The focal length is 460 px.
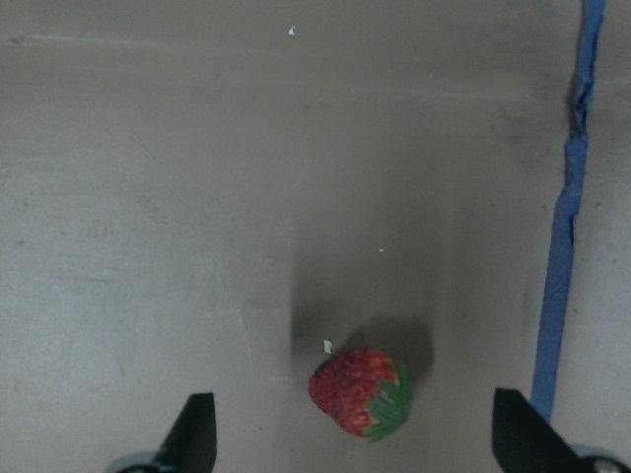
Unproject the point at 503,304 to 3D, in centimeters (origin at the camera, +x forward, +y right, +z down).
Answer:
(18.6, 7.4, 2.9)

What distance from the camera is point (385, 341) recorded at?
187 millimetres

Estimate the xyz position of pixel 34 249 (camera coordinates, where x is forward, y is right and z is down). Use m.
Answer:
(0.178, -0.113, 0.006)

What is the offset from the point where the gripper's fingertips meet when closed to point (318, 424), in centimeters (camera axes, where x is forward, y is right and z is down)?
(3.1, -1.2, 2.0)

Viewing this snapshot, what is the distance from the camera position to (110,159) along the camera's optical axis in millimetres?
175

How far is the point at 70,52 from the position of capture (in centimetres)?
17.0

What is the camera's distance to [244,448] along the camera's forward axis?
191mm

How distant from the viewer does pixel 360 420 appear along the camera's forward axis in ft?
0.519

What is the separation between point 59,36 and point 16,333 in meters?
0.117

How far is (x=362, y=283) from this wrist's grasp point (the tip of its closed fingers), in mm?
47

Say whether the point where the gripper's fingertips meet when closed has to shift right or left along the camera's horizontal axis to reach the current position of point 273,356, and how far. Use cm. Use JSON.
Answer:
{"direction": "left", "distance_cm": 3.0}

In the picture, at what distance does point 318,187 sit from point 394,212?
0.104 ft

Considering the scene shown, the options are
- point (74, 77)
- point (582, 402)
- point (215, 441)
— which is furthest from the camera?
point (582, 402)

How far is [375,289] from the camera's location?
0.184 m

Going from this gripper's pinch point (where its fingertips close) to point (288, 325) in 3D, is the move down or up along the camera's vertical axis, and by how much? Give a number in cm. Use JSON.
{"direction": "up", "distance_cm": 2.3}

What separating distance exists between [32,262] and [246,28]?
0.123 meters

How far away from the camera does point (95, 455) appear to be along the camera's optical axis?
0.189 metres

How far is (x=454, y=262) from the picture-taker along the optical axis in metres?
0.184

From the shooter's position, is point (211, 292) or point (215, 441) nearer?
point (215, 441)

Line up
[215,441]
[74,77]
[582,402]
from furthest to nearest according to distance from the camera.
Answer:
[582,402]
[74,77]
[215,441]

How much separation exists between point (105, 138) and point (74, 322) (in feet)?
0.244

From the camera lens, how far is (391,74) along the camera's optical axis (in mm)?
174

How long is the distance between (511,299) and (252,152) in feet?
0.393

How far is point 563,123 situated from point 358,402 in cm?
13.2

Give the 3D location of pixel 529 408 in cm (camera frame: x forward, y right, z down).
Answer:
(13.0, 5.9, 5.0)

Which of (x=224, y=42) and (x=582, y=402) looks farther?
(x=582, y=402)
